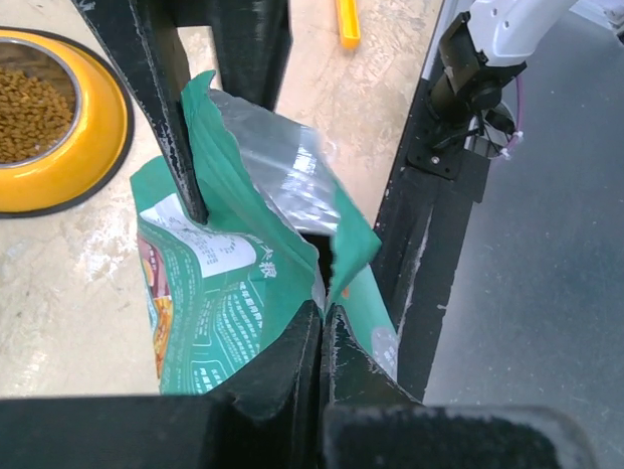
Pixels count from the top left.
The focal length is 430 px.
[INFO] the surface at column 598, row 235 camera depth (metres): 0.561
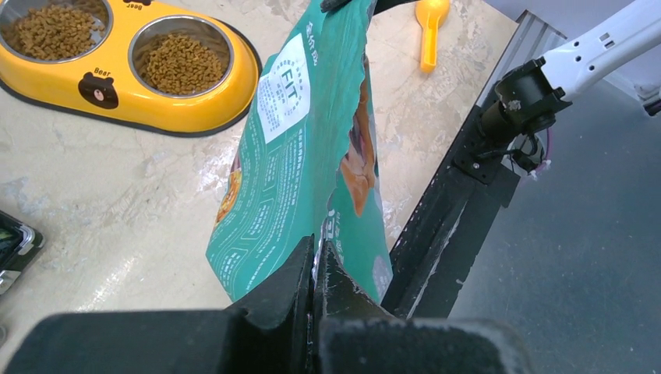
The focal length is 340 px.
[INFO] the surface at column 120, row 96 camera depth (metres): 0.439
